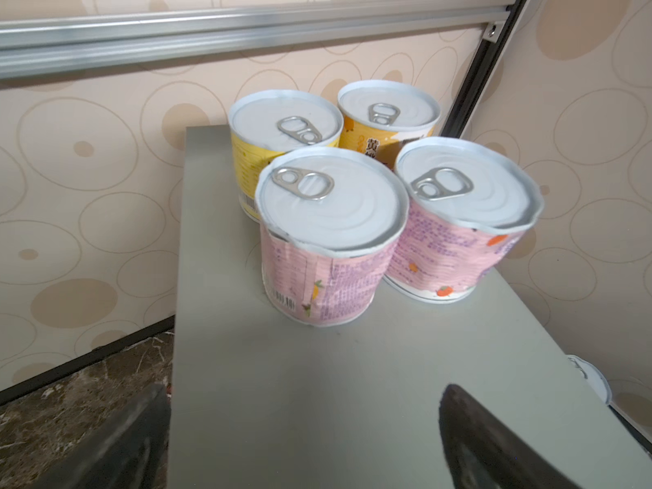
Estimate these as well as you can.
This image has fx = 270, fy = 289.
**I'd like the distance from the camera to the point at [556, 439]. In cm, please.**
About 13.7cm from the camera.

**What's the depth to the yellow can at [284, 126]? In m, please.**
Close to 0.174m.

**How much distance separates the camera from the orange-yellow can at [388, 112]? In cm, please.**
Roughly 19.9cm from the viewpoint.

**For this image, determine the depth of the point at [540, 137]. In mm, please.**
About 528mm from the camera.

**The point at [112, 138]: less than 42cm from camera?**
yes

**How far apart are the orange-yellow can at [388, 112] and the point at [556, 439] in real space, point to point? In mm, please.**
Straight line: 194mm.

